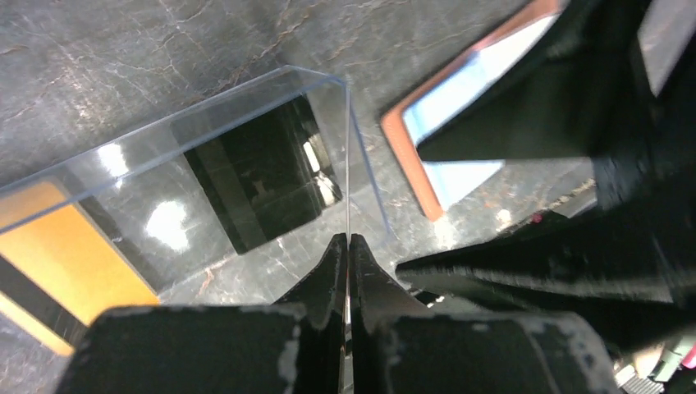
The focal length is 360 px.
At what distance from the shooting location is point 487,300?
136mm

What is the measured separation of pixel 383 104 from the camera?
231 millimetres

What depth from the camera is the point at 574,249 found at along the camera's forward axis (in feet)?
0.286

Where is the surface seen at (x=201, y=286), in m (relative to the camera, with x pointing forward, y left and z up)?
(0.226, 0.097, -0.056)

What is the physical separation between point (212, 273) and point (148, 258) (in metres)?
0.038

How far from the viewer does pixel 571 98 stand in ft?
0.443

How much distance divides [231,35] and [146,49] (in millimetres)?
39

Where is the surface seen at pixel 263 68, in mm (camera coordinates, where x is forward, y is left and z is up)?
(190, 49, 70)

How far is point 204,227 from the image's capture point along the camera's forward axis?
0.211 m

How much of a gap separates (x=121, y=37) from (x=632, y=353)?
22.6 centimetres

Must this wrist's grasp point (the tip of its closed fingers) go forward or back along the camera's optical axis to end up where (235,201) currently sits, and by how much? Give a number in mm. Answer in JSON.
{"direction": "forward", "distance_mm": 63}

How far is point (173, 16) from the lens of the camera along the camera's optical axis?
0.163 meters

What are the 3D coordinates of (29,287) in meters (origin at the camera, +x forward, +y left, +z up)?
(0.172, 0.158, -0.043)

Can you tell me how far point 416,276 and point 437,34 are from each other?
165mm

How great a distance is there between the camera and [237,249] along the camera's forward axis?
0.743 feet

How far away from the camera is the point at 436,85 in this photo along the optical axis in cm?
23.1

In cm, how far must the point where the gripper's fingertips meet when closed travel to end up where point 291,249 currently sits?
10.5

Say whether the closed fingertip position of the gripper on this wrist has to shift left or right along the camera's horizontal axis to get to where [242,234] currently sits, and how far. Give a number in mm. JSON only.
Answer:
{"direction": "left", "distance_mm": 68}

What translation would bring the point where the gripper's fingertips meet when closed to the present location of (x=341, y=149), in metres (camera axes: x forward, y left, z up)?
(0.081, 0.006, 0.050)

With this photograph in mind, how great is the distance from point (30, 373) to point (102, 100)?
0.538 ft

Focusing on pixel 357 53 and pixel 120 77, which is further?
pixel 357 53

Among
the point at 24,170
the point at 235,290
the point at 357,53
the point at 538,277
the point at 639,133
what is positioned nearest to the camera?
the point at 538,277

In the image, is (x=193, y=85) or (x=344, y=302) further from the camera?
(x=193, y=85)

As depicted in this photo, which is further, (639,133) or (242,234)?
(242,234)

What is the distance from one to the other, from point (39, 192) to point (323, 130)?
0.476ft

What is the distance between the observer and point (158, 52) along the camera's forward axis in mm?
167

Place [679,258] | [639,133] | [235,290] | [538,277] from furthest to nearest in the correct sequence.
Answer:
[235,290] > [639,133] > [538,277] > [679,258]
